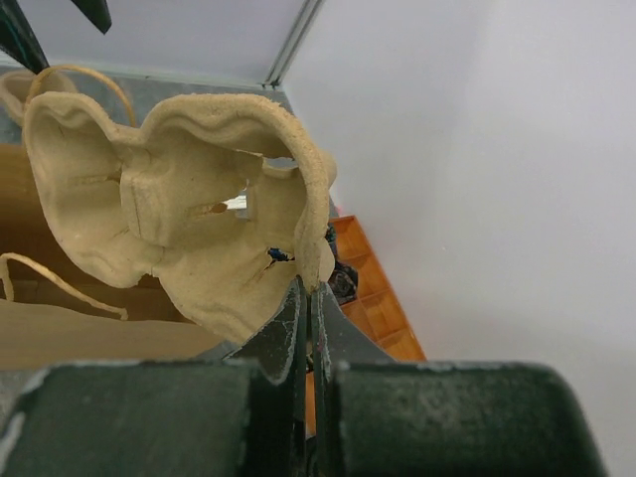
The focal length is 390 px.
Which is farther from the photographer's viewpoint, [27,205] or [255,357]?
[27,205]

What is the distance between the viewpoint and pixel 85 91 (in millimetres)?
717

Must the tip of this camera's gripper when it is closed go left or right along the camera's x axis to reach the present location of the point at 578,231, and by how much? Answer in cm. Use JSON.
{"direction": "right", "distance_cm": 35.7}

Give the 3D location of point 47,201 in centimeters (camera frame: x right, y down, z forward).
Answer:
(-15.4, -2.2, 22.1)

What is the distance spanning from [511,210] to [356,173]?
34.5 centimetres

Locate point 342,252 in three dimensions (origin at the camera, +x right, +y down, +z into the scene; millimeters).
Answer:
(55, 28, 824)

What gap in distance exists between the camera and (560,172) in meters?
0.53

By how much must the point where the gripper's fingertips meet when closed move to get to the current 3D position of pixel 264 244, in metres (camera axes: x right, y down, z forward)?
(-0.024, -0.018, 0.046)

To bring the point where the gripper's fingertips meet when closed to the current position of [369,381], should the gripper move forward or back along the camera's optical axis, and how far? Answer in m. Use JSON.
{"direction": "back", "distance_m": 0.115}

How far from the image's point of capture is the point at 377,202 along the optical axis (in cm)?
80.5

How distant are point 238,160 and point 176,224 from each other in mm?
41

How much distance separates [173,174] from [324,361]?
0.13 metres

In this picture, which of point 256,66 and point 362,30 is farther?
point 256,66

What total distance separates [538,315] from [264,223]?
0.54 metres

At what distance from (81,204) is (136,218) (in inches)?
2.68

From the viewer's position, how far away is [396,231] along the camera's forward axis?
2.534 feet

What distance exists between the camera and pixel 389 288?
2.601 ft

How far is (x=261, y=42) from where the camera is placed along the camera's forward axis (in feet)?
3.01

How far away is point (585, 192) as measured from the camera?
0.51m

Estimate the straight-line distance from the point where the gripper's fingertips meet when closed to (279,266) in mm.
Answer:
38

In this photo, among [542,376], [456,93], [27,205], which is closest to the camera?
[542,376]

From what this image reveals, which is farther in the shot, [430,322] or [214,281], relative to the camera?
[430,322]

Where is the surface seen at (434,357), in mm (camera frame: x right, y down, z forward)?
(224, 223, 732)

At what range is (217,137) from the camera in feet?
0.47

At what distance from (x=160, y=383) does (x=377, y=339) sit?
726 millimetres

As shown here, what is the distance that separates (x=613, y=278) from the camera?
495 millimetres

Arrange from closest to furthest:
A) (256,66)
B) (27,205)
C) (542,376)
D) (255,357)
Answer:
(542,376) → (255,357) → (27,205) → (256,66)
